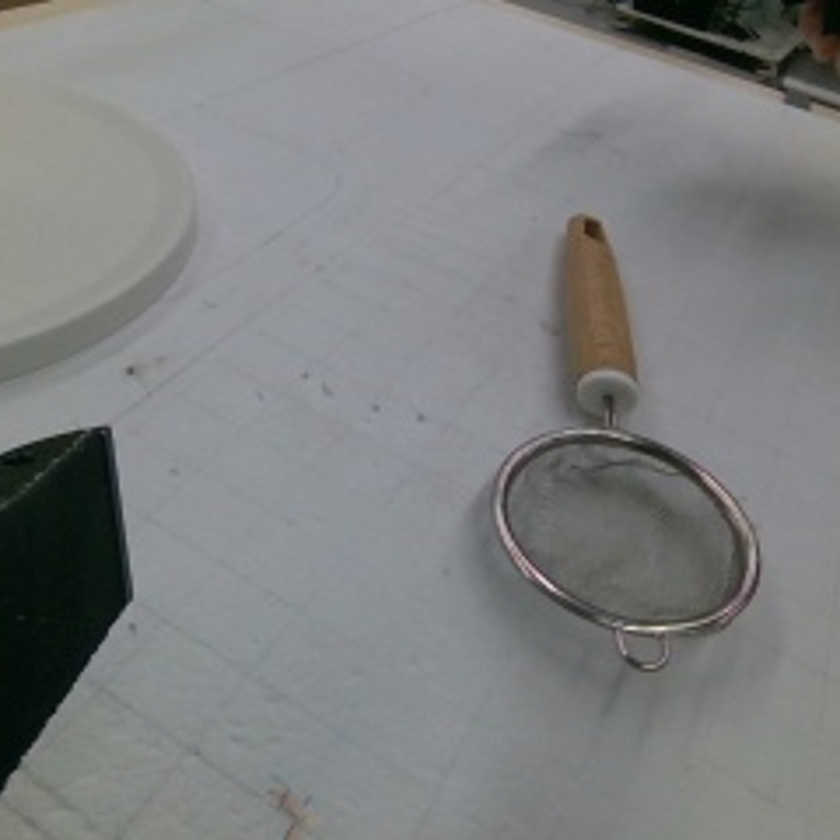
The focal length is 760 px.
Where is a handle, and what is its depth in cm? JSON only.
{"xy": [600, 348], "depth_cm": 24.5}
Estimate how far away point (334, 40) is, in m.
0.499
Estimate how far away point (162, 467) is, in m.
0.202
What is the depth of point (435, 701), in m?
0.165
